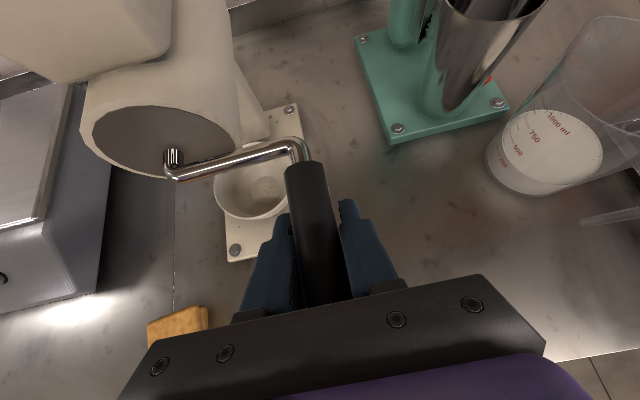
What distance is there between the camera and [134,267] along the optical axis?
35.4 cm

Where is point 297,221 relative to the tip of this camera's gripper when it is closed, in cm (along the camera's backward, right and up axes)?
(3.7, -1.1, 0.5)

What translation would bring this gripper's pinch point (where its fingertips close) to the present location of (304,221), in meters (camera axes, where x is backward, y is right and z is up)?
(0.039, -0.007, 0.006)

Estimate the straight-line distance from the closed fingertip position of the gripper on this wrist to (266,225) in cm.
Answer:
19.5

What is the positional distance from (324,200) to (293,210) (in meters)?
0.02

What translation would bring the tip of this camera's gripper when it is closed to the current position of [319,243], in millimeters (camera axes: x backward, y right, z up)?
(44, 0, -4)

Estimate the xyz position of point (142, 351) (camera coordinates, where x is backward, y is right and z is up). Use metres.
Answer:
(-0.313, -0.240, -0.205)

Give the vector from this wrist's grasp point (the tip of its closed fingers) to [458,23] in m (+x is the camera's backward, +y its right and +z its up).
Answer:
(-0.056, 0.125, 0.175)

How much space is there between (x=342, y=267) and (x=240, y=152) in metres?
0.09

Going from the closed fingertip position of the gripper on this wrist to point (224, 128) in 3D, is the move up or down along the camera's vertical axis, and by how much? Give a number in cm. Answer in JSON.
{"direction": "up", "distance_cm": 6.2}

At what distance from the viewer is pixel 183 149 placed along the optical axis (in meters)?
0.16

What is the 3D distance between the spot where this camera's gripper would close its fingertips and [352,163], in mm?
220

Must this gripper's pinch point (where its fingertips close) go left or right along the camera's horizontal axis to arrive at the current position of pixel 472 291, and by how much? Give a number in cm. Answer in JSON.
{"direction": "right", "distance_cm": 3.8}

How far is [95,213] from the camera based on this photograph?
1.182 ft

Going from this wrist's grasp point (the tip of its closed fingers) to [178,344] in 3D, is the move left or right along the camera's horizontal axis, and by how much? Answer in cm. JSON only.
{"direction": "left", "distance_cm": 3.9}

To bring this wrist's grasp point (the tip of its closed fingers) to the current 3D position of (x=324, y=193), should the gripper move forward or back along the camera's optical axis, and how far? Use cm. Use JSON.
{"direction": "back", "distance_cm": 3.1}

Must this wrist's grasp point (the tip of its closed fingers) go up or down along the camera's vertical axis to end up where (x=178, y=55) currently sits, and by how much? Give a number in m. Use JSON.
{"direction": "up", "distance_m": 0.101}

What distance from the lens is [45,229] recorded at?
0.976 ft

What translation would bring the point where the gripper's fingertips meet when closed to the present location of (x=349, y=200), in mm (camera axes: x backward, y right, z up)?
(12, 18, 16)

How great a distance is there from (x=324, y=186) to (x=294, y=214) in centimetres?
2.2
